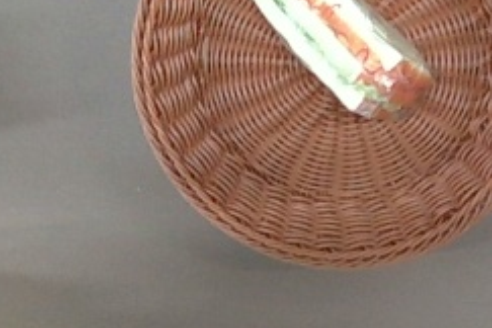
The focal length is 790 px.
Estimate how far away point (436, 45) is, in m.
0.576
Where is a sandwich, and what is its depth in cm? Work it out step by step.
Position in the image: (339, 27)
Edge pixels: (302, 62), (362, 2)
Apparent size = sqrt((362 - 302)^2 + (62 - 2)^2) = 85 px
Physical size: about 5.3 cm
Distance from the camera = focal length * physical size / apparent size = 790 * 5.3 / 85 = 49.3 cm
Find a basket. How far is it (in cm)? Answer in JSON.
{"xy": [231, 134], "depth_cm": 59.9}
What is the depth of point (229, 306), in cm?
64.4
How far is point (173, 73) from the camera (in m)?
0.569
